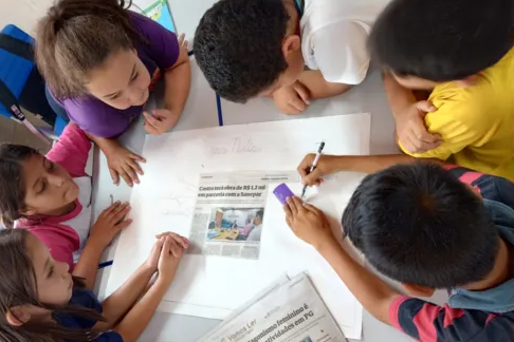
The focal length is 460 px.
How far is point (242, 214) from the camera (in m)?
0.810
